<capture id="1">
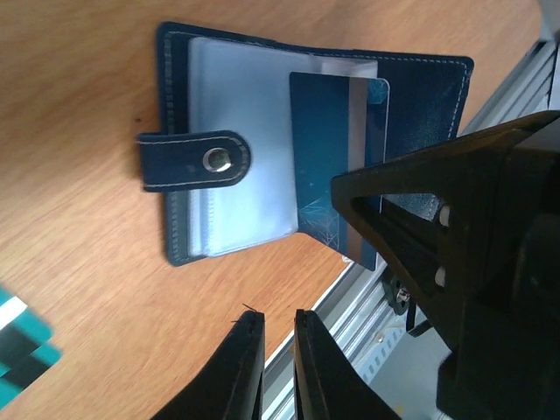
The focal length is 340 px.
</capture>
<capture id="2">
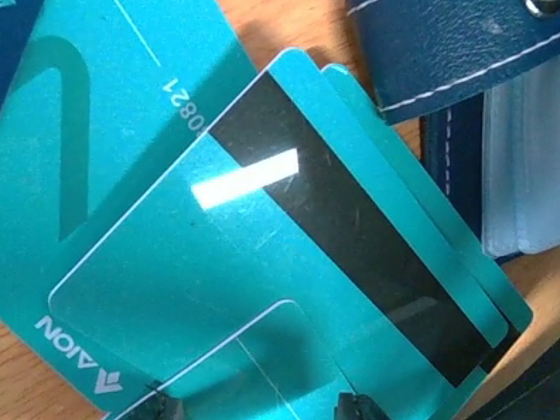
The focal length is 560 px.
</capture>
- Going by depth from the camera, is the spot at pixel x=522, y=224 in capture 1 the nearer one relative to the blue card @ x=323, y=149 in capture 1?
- yes
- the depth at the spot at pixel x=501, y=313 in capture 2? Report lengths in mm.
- 126 millimeters
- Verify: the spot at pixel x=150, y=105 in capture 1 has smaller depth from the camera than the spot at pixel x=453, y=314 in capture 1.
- no
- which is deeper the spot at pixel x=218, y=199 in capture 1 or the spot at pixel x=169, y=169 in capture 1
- the spot at pixel x=218, y=199 in capture 1
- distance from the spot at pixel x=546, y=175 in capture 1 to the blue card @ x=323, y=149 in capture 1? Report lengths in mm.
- 97 millimeters
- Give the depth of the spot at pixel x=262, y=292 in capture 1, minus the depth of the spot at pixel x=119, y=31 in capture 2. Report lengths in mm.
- 139 millimeters
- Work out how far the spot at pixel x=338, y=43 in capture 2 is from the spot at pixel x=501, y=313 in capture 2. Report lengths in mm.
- 73 millimeters
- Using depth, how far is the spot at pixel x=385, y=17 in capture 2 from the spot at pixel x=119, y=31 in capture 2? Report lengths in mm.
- 39 millimeters
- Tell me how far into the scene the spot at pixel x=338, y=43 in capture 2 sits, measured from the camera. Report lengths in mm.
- 93 millimeters
